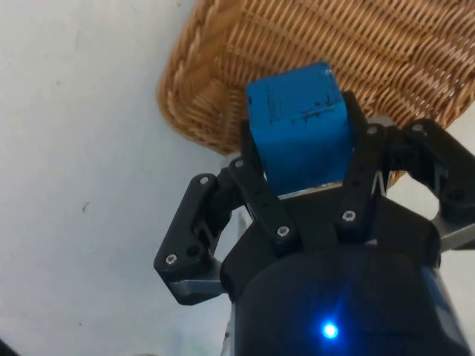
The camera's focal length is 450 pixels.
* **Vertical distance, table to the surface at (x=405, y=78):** 2 cm.
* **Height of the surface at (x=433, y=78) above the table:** 4 cm.
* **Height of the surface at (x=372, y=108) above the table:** 2 cm.
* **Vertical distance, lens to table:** 33 cm.
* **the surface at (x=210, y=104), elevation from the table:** 4 cm.
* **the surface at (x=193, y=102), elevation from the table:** 5 cm.
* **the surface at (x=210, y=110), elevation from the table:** 4 cm.
